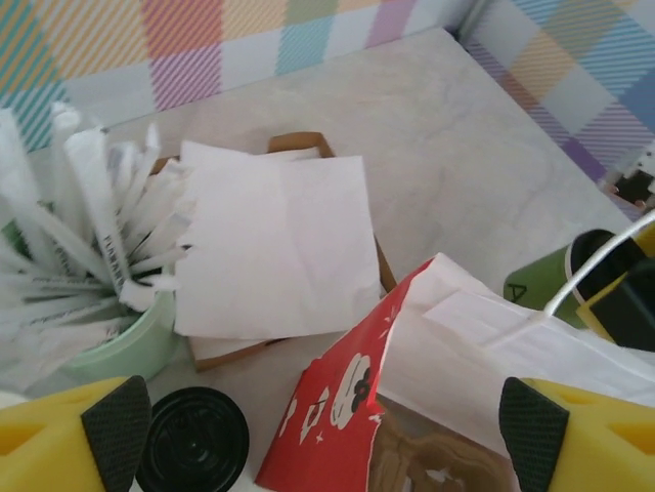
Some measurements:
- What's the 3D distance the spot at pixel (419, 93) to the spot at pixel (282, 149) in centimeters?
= 29.2
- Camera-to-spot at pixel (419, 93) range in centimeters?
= 63.8
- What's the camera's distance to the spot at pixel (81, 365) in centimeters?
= 23.8
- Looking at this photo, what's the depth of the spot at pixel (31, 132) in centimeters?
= 41.4
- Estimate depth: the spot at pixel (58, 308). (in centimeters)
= 20.0
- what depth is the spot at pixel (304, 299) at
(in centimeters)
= 38.6
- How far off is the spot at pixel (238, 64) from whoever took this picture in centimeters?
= 51.4
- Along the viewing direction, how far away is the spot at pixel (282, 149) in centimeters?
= 47.0
